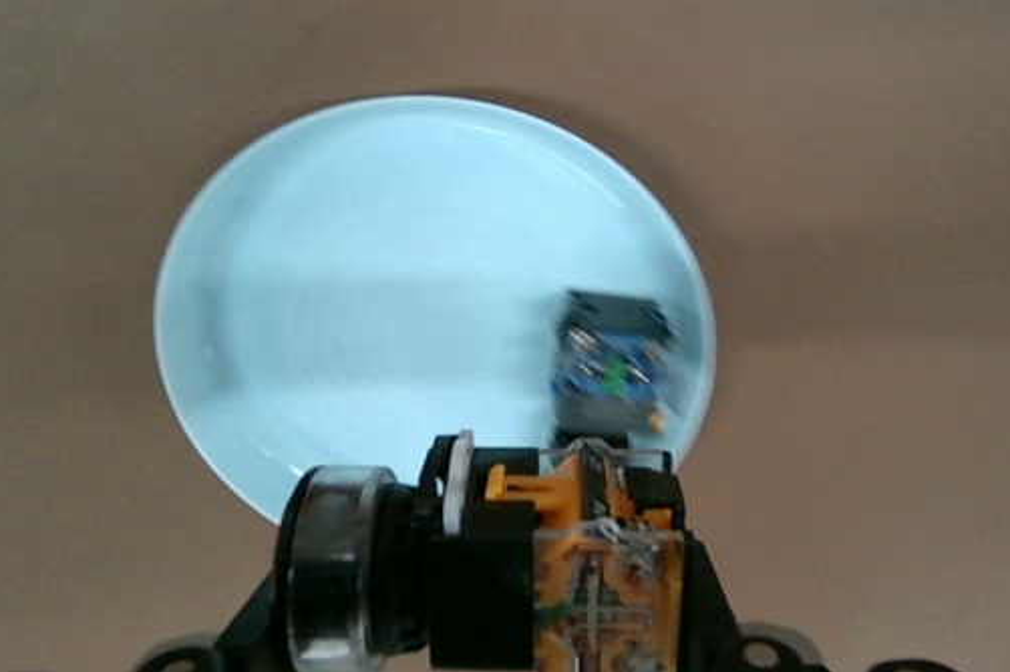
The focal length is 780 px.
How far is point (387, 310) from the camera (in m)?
0.269
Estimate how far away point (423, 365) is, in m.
0.279
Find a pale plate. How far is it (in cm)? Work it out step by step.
Position in the image: (367, 276)
Opposite edges: (156, 334), (692, 256)
Size in the image = √((692 − 156)² + (334 − 256)²) = 542 px
True size ≈ 17.7 cm
Depth = focal length × true size / size in the image = 780 × 17.7 / 542 = 25.5 cm
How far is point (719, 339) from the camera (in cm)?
28.1
